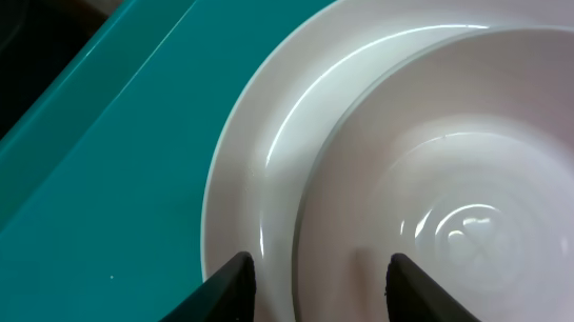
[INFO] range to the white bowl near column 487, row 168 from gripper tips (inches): 3.0
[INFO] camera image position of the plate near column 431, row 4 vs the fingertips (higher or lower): higher
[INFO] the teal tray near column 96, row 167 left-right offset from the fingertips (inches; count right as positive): -3.7
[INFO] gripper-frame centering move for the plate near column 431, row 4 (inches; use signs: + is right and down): [+1.7, -2.6]
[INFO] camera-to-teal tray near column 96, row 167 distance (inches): 5.7
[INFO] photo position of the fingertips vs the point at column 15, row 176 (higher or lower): lower
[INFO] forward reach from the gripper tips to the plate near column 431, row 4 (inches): 2.8
